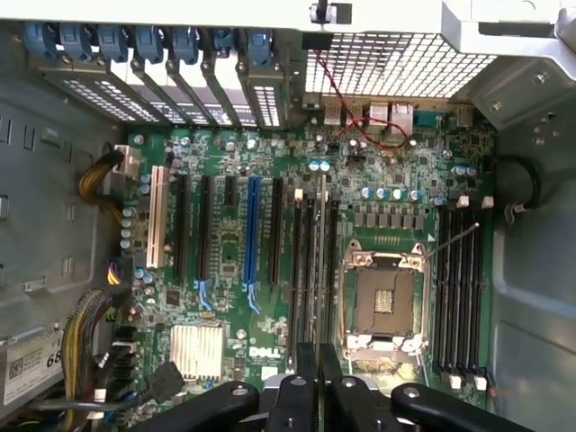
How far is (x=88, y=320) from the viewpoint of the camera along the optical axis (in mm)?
229

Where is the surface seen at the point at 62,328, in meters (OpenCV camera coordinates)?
(-0.161, 0.077, 0.251)

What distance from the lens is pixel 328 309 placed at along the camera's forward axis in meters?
0.303

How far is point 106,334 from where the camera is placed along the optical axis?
0.304 m

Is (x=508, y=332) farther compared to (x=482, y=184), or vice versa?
(x=482, y=184)

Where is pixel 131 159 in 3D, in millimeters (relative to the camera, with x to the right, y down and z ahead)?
(-129, -50, 293)

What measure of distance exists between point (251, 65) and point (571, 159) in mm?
205

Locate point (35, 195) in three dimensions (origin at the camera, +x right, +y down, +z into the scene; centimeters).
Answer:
(-15.6, -1.5, 21.8)

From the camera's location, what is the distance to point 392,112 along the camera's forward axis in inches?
11.03

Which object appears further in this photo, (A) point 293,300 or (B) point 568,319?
(A) point 293,300

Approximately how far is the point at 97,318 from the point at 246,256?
118mm

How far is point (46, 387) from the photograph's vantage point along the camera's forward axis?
0.241 meters

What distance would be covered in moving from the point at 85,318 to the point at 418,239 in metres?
0.261

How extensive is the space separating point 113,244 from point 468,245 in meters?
0.306

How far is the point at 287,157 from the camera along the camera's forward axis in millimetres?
312

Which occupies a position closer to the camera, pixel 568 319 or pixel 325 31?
pixel 325 31

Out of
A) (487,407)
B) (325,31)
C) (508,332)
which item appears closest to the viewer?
(325,31)

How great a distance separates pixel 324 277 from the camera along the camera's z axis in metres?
0.305

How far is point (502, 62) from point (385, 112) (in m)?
0.091

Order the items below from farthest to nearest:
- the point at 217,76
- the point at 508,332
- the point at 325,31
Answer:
the point at 508,332
the point at 217,76
the point at 325,31

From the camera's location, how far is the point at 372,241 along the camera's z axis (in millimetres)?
308

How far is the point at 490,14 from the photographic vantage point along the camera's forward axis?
0.174 metres

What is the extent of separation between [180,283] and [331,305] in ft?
0.437
